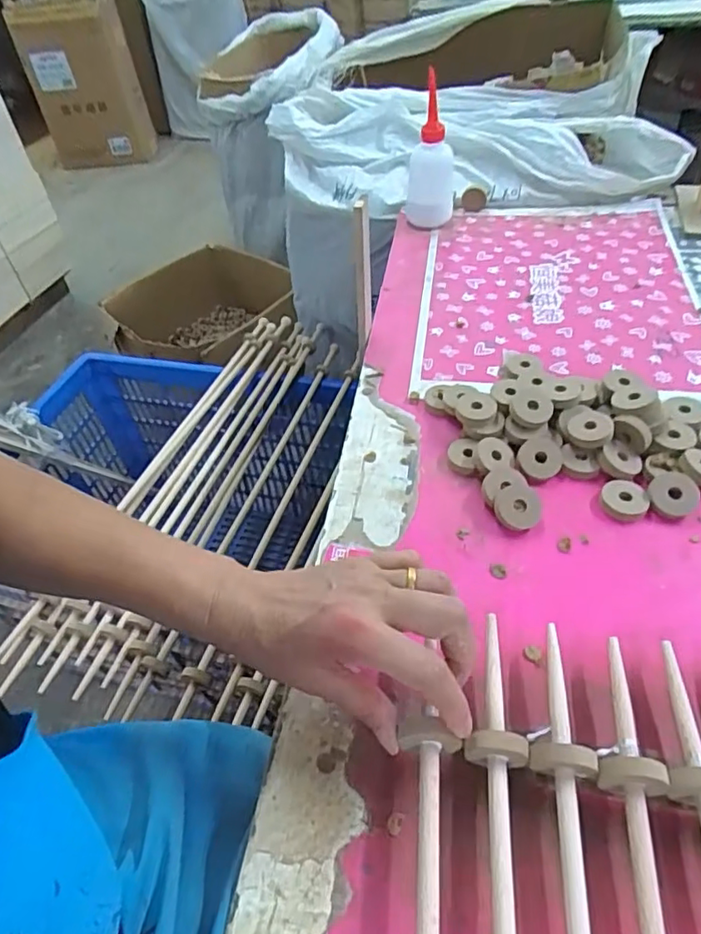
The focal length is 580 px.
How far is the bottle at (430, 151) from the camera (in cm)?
74.2
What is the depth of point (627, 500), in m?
0.446
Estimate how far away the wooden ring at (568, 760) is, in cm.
31.7
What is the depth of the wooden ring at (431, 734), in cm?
32.1
